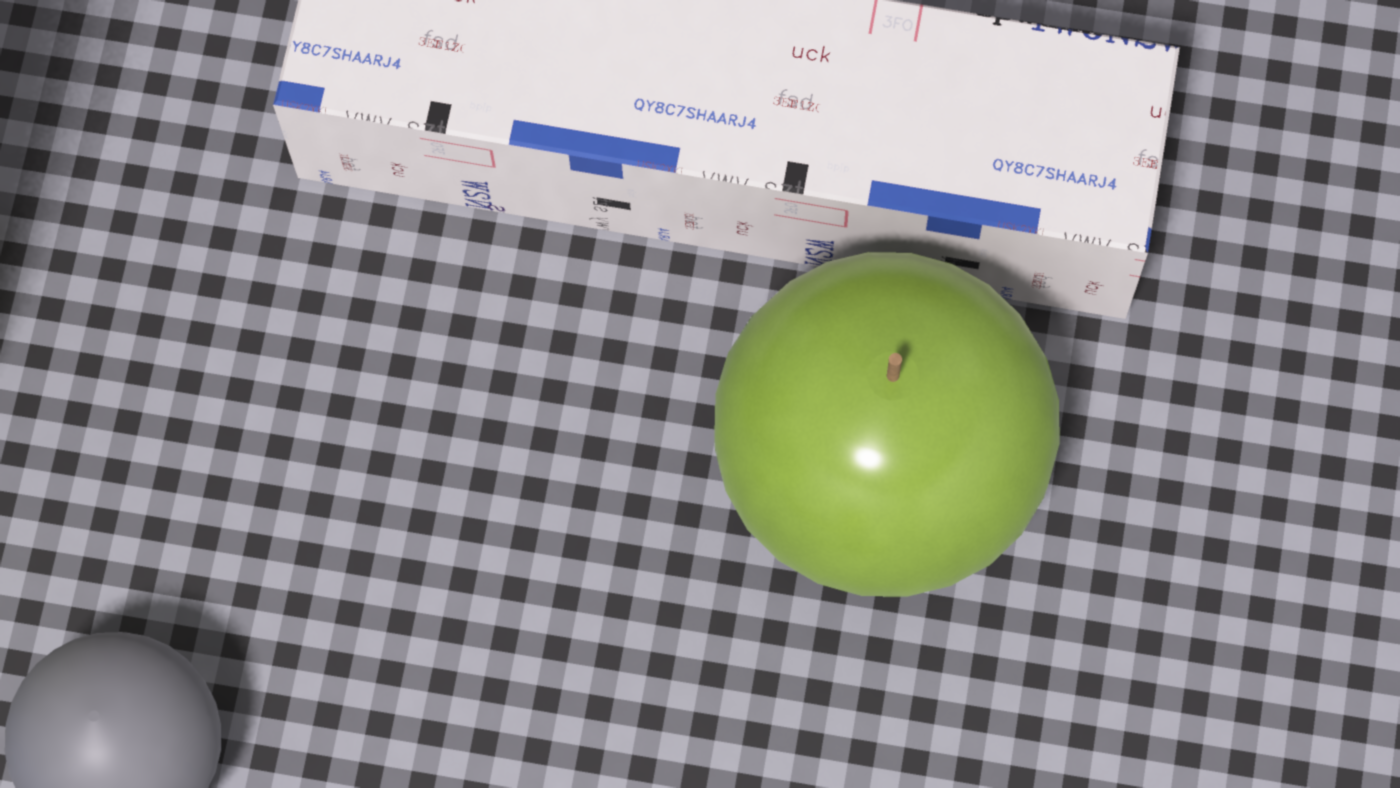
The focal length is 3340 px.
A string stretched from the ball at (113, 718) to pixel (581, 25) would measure 17.1 centimeters.
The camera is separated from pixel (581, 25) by 69.2 centimeters.
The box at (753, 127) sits 68.5 centimeters from the camera.
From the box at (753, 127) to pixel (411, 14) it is 7.5 centimeters.
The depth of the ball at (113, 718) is 64.9 centimeters.
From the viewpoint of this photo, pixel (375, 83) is 68.9 centimeters away.
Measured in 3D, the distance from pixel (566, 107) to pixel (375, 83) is 4.0 centimeters.
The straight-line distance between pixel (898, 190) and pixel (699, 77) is 4.8 centimeters.
